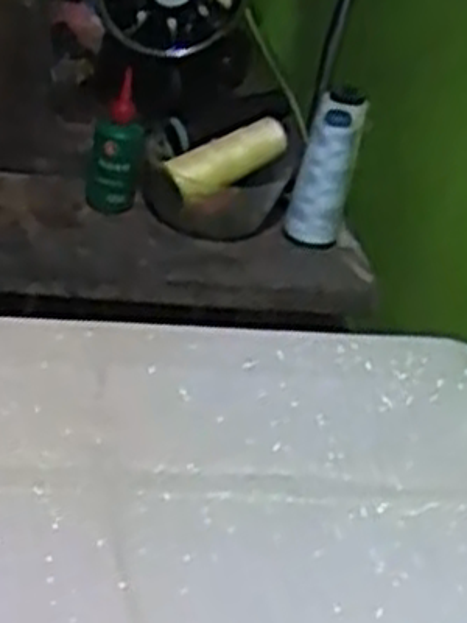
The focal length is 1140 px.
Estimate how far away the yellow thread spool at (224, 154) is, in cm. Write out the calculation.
Opposite edges: (174, 183), (286, 133)
True size ≈ 10.0 cm
Size in the image = √((286 − 174)² + (183 − 133)²) = 123 px
Depth = focal length × true size / size in the image = 1140 × 10.0 / 123 = 92.7 cm
